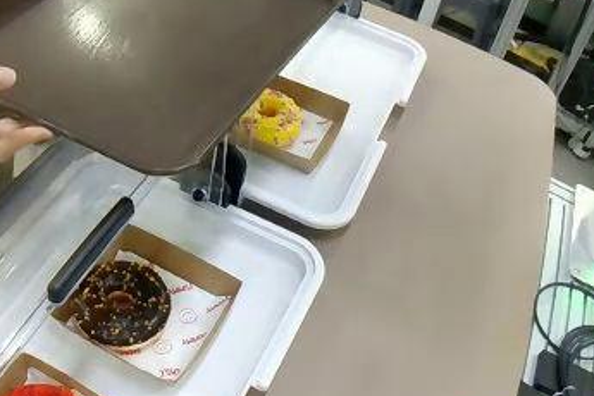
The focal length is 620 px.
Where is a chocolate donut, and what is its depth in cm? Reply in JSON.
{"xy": [121, 305], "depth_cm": 57.6}
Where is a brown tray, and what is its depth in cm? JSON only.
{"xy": [140, 37], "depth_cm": 54.7}
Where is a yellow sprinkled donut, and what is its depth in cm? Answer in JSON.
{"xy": [274, 119], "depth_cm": 75.1}
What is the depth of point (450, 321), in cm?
65.5
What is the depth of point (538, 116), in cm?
90.7
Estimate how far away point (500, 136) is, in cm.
85.7
